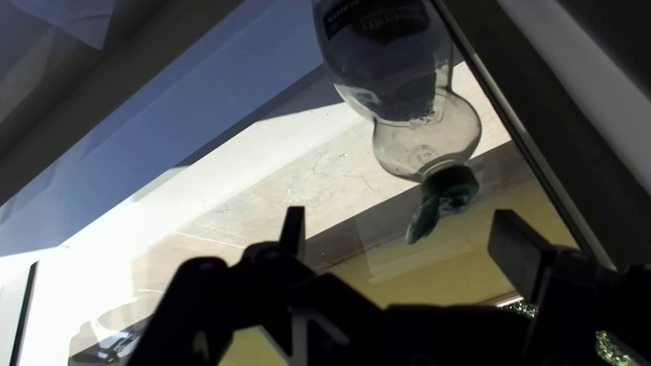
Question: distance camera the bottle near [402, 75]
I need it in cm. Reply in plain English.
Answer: It's about 22.9 cm away.

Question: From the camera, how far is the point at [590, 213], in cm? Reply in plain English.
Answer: Close to 21.6 cm.

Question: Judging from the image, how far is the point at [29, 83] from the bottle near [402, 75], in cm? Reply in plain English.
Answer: roughly 44.9 cm

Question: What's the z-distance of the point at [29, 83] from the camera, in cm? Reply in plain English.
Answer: 43.7 cm from the camera.

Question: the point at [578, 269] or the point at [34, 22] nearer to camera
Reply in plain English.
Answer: The point at [578, 269] is nearer.

